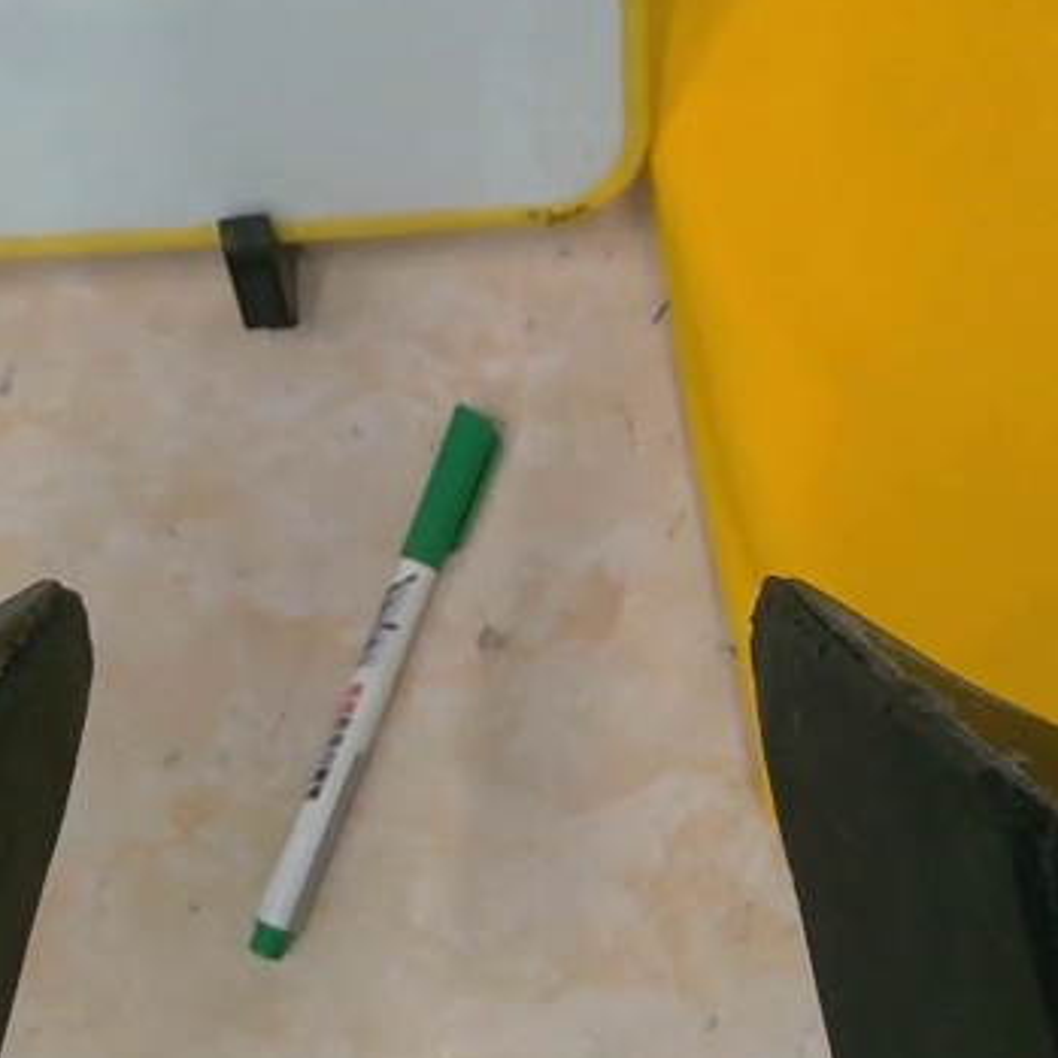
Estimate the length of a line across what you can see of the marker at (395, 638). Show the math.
True size ~ 14.2 cm
Opposite edges: (268, 960), (485, 413)
Size in the image = sqrt((485 - 268)**2 + (960 - 413)**2) = 588 px
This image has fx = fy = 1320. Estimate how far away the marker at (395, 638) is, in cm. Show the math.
Depth = focal length * true size / size in the image = 1320 * 14.2 / 588 = 31.9 cm
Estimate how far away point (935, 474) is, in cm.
28.1
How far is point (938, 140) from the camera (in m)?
0.295
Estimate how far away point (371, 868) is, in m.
0.317
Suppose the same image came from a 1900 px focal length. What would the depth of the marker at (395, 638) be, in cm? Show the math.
Depth = focal length * true size / size in the image = 1900 * 14.2 / 588 = 45.9 cm
